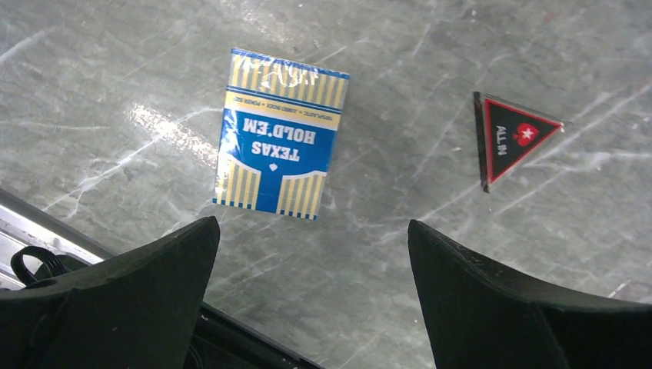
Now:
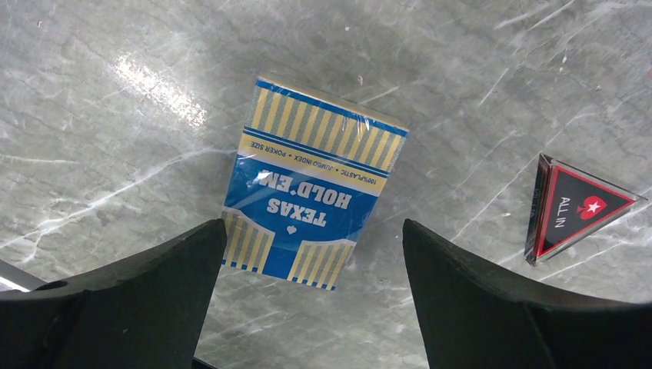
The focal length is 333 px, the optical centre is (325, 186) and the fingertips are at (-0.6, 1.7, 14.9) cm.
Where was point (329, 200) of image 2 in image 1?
[298, 138]
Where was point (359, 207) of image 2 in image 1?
[323, 141]
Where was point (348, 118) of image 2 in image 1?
[301, 69]
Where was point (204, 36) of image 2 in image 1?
[197, 21]
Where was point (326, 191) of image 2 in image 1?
[295, 130]
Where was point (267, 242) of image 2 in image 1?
[256, 180]
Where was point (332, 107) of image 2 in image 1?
[288, 62]
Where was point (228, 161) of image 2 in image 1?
[221, 117]
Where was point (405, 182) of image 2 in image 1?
[365, 125]
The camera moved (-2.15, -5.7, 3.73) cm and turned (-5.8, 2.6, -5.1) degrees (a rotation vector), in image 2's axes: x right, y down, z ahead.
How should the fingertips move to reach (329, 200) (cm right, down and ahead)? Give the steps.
Match in image 1: (298, 138)
Lens distortion: small
With the camera's turn undone = (298, 138) rotated by (5.8, -2.6, 5.1) degrees = (288, 100)
Shift in y = 100 - 200 = -100 px
Pixels from centre = 100 - 186 = -86 px
Depth = (focal length × move down - pixels from centre × move ahead) / shift = (333 × (-5.7) - (-86) × 3.73) / (-100) = (-1898.1 - (-320.78)) / (-100) = -1577.32 / (-100) = 15.8 cm
Right of the camera = (x - centre x) × depth / focal length = (329 - 325) × 15.8 / 333 = 0.2 cm
Down from the camera = (y - centre y) × depth / focal length = (200 - 186) × 15.8 / 333 = 0.7 cm
From the fingertips = (right, down, depth) - fingertips = (0.2, 0.7, 15.8) - (-0.6, 1.7, 14.9) = (0.8, -1.0, 0.9) cm
Would closing now pinch that exact spot? maybe
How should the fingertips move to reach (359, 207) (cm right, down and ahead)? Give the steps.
Match in image 1: (323, 141)
Lens distortion: small
With the camera's turn undone = (323, 141) rotated by (5.8, -2.6, 5.1) degrees = (313, 105)
Shift in y = 105 - 207 = -102 px
Pixels from centre = 105 - 186 = -81 px
Depth = (focal length × move down - pixels from centre × move ahead) / shift = (333 × (-5.7) - (-81) × 3.73) / (-102) = (-1898.1 - (-302.13)) / (-102) = -1595.97 / (-102) = 15.6 cm
Right of the camera = (x - centre x) × depth / focal length = (359 - 325) × 15.6 / 333 = 1.6 cm
Down from the camera = (y - centre y) × depth / focal length = (207 - 186) × 15.6 / 333 = 1.0 cm
From the fingertips = (right, down, depth) - fingertips = (1.6, 1.0, 15.6) - (-0.6, 1.7, 14.9) = (2.2, -0.7, 0.7) cm
Would closing now pinch that exact spot? maybe
